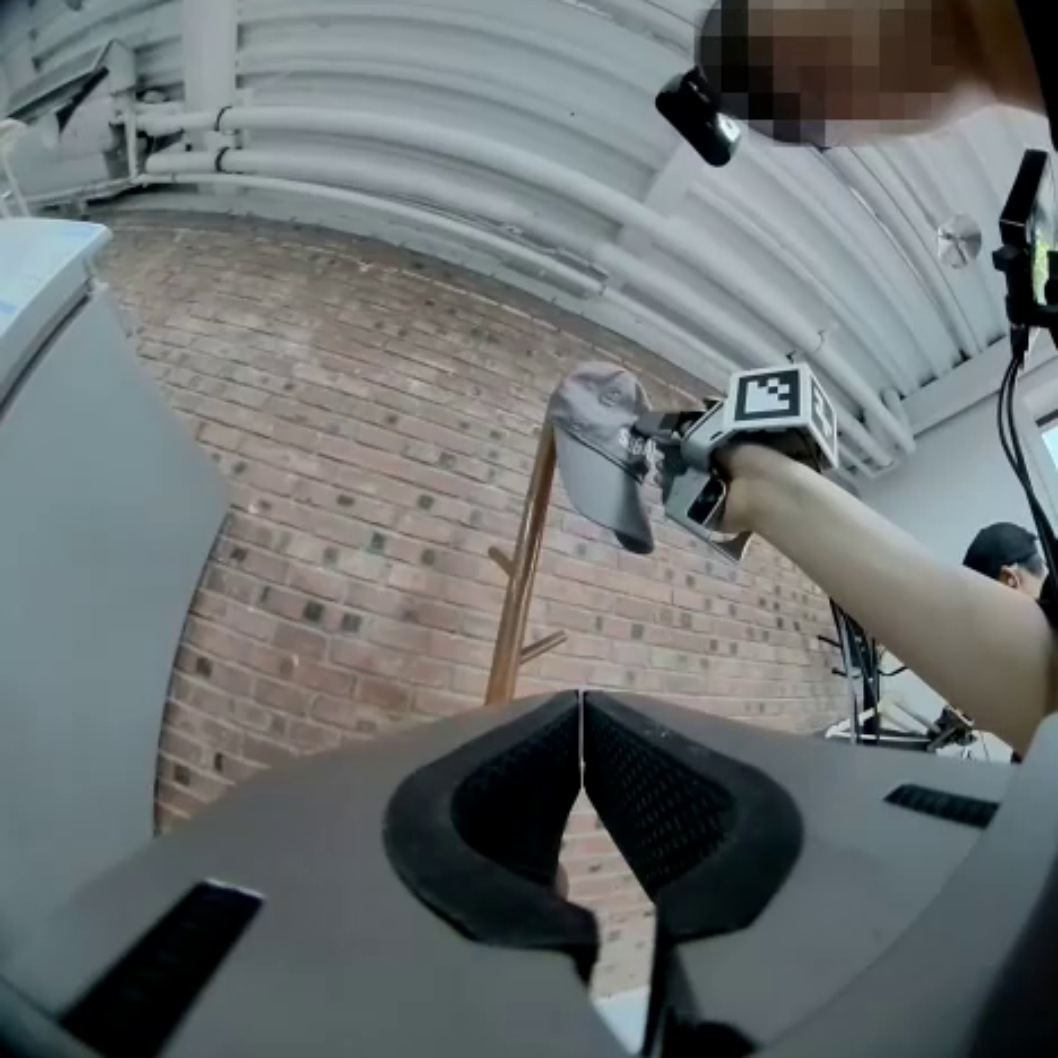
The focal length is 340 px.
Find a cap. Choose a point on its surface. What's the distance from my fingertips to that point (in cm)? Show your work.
Where the fingertips would meet: pixel (600, 686), depth ≈ 11.0 cm
Cap: pixel (595, 408), depth ≈ 37.4 cm
Ahead = object depth - fingertip depth = 37.4 - 11.0 = 26.4 cm
Right of the fingertips ≈ 1.3 cm
Down from the fingertips ≈ -19.2 cm
Distance = sqrt(ahead^2 + right^2 + down^2) = sqrt(26.4^2 + 1.3^2 + (-19.2)^2) = 32.7 cm
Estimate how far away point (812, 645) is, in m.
1.185
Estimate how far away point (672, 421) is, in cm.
31.9
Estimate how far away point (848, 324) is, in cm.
130.0
